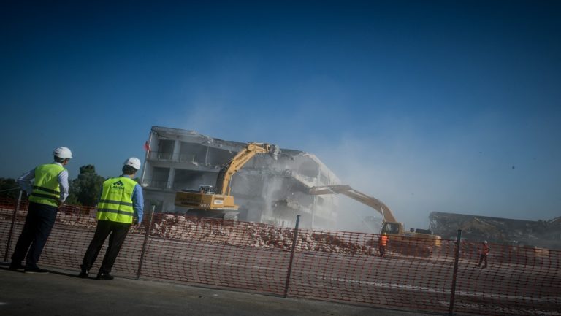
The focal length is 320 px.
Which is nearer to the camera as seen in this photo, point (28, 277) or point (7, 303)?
point (7, 303)

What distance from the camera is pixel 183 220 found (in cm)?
1194

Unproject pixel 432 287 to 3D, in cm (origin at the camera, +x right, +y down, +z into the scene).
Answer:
(404, 345, 848)

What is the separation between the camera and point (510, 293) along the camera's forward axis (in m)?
8.78

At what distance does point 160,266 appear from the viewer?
701 centimetres

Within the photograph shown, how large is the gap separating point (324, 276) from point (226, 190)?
41.3 ft

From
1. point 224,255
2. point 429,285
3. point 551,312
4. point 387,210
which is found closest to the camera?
point 551,312

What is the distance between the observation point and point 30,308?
315 centimetres

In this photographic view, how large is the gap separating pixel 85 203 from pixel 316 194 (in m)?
42.2

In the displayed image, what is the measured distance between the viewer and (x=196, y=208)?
55.7ft

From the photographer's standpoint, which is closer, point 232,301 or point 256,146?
point 232,301

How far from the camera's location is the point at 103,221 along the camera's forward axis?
4809mm

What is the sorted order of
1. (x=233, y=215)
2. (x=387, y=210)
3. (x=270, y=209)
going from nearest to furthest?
(x=233, y=215)
(x=387, y=210)
(x=270, y=209)

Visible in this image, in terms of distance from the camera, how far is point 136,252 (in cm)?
909

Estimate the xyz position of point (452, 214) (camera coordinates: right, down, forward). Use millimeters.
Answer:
(23896, 7915, 44156)

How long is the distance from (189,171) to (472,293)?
105 ft

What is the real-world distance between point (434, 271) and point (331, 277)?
6.72 meters

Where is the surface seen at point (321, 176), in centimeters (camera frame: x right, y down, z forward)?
(559, 252, 4381)

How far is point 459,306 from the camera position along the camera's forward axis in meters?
5.92

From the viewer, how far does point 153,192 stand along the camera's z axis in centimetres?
3503

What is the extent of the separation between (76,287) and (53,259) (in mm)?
2896

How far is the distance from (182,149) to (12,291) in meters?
34.9

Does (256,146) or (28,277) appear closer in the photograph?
(28,277)
